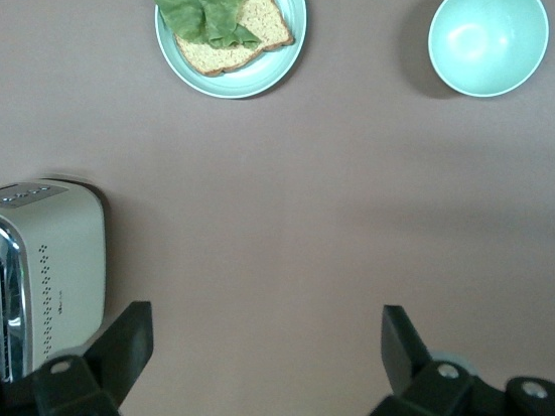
The along-axis distance from the fingertips to the toaster at <34, 232> works out to 275 millimeters.
To grasp the toaster at <34, 232>, the jaws have to slide left.
